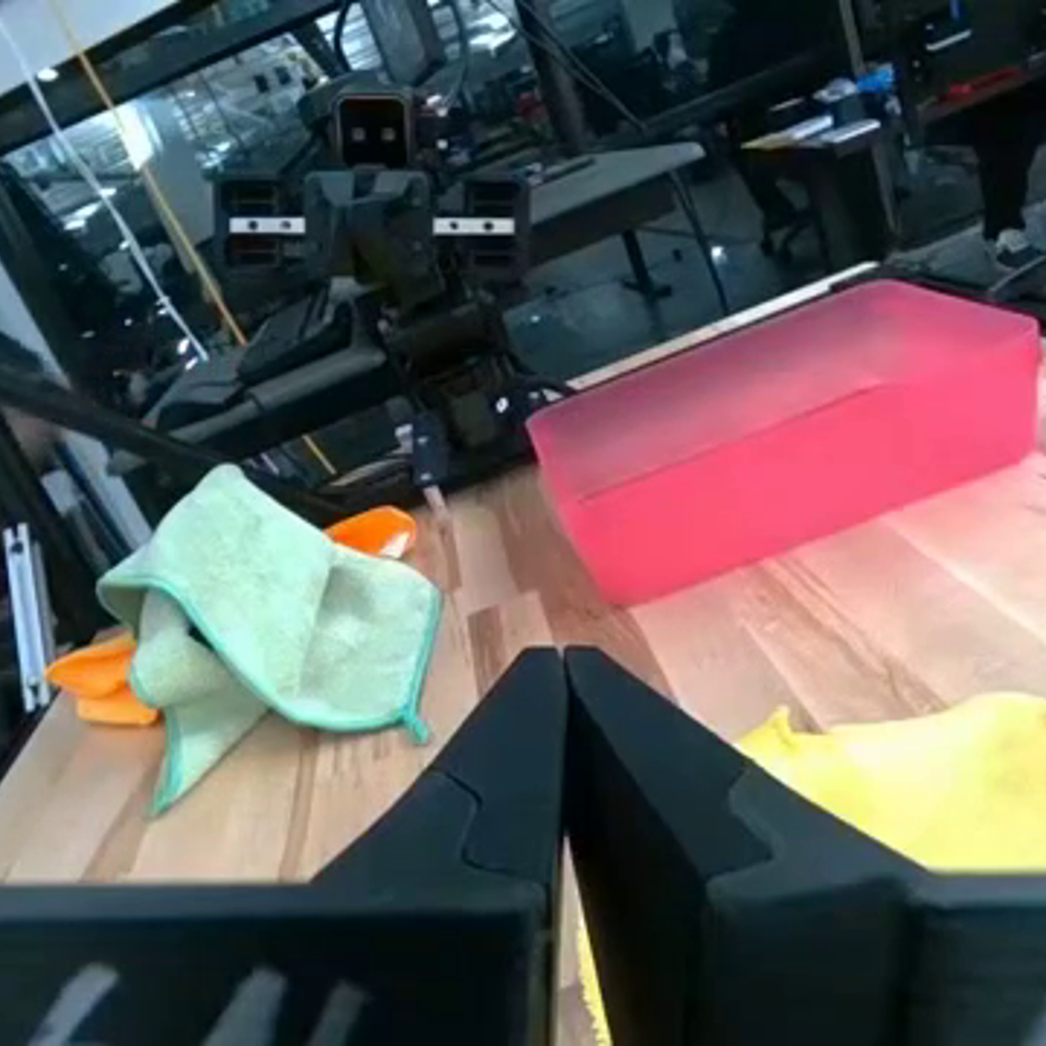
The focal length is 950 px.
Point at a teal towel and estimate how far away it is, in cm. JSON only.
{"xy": [309, 614], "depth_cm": 55.6}
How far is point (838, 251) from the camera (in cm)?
289.6
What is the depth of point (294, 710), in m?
0.495
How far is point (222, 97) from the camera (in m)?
3.576
